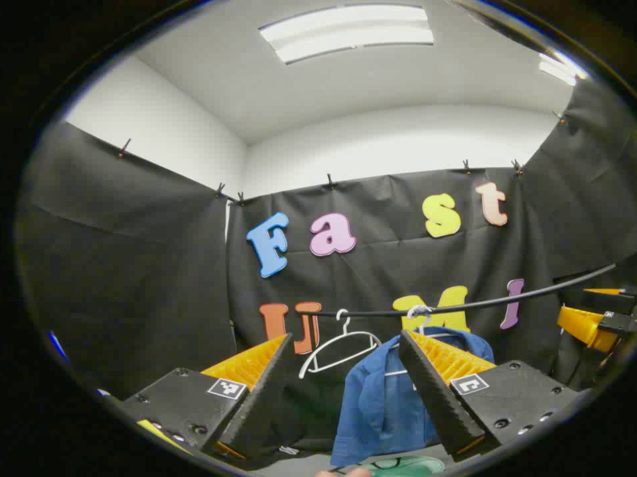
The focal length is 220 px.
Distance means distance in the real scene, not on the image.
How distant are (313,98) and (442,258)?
2209 millimetres

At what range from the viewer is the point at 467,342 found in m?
0.321

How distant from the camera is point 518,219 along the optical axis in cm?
69.3

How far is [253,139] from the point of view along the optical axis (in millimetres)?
2412

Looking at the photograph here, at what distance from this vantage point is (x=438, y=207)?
2.868 feet

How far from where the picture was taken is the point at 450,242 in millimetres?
806

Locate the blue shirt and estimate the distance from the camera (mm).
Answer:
(380, 397), 293 mm

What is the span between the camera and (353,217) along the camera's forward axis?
97.9 centimetres

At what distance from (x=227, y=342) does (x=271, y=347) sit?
3.099 ft

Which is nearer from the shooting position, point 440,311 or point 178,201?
point 440,311

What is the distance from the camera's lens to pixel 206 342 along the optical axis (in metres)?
0.734

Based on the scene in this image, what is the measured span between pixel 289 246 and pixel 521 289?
1.161 metres

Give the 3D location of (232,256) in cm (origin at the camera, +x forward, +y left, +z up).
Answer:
(105.8, 45.8, -10.2)

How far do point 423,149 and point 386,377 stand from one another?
200.1 cm

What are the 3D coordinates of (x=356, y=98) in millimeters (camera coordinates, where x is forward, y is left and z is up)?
(1842, -354, 1772)

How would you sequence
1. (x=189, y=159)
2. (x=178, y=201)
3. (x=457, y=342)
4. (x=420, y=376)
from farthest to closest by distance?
(x=189, y=159), (x=178, y=201), (x=457, y=342), (x=420, y=376)

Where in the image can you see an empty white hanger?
(337, 348)

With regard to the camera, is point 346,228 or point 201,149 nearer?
point 346,228

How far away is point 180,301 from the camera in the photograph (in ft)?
2.360
